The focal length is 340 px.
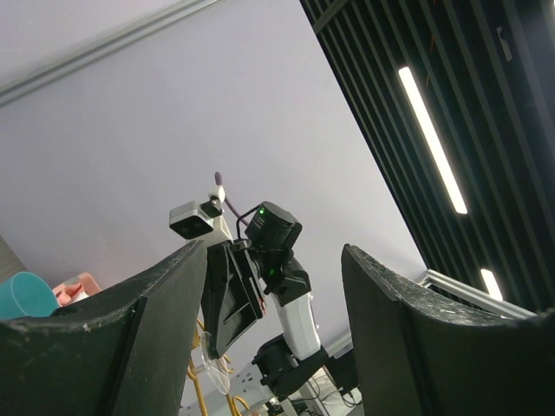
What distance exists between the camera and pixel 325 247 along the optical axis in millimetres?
1017

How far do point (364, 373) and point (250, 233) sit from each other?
378 mm

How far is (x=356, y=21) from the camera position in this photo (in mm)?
2644

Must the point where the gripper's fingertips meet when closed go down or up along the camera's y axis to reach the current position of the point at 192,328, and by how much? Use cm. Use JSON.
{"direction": "down", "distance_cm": 2.7}

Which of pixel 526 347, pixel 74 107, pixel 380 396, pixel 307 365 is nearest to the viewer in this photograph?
pixel 526 347

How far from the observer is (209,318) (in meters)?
0.361

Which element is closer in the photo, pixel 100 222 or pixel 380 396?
pixel 380 396

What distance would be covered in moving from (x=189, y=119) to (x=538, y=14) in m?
1.780

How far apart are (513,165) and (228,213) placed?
6.503 feet

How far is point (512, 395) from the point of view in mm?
47

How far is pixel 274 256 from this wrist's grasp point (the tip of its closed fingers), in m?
0.347

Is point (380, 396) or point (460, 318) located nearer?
point (460, 318)

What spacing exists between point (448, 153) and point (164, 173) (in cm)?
231.2

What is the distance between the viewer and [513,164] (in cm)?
207.4

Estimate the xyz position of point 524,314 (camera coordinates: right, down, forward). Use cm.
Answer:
(57.4, 24.5, 78.2)

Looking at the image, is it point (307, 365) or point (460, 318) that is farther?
point (307, 365)

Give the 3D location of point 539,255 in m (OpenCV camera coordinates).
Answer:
(1.710, 0.301, 2.192)

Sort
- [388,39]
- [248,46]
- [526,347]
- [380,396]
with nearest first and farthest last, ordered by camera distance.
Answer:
[526,347] < [380,396] < [248,46] < [388,39]

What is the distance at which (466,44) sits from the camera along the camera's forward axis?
1935mm

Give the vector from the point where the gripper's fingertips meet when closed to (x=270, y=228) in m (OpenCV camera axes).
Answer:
(-0.007, 0.009, 0.319)

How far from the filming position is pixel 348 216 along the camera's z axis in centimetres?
102.2

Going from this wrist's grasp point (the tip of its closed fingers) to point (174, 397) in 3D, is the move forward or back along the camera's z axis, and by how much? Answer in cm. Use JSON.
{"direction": "back", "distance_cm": 4.4}

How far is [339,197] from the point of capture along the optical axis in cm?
100.8

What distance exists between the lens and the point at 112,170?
0.851 meters

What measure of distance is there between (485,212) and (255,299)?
2.536 meters

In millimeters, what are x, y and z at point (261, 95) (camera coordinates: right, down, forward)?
(-44, -306, 916)

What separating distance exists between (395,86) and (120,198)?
2415 mm
